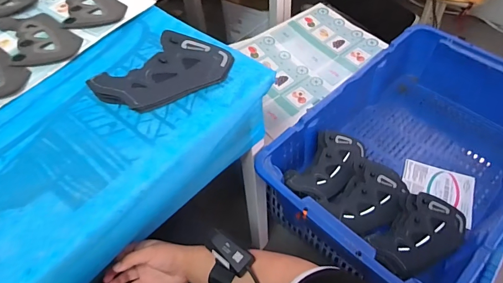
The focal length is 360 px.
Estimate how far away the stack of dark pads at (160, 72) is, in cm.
58.1
